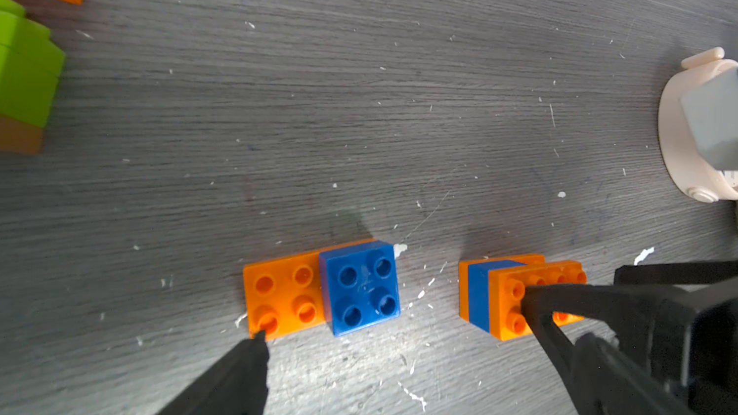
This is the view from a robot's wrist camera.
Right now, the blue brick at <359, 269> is 6 centimeters from the gripper tips.
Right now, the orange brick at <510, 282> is 9 centimeters from the gripper tips.
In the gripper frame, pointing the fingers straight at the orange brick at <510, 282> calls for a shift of 5 centimeters to the right and 3 centimeters down.
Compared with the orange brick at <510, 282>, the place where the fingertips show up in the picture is lower.
